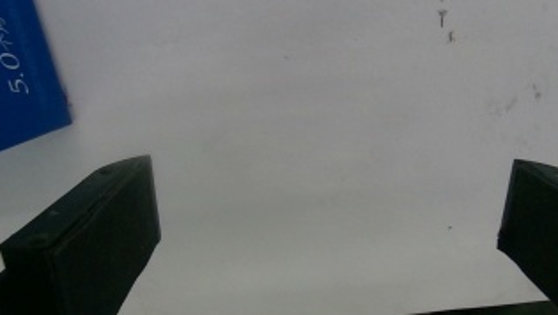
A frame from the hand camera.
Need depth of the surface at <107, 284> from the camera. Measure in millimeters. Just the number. 75
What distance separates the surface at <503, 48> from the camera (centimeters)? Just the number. 17.6
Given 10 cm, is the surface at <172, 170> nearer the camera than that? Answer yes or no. no
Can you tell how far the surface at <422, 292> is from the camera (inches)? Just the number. 8.6
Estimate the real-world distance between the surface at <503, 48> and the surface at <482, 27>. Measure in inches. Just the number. 0.6
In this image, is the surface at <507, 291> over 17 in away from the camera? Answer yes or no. no
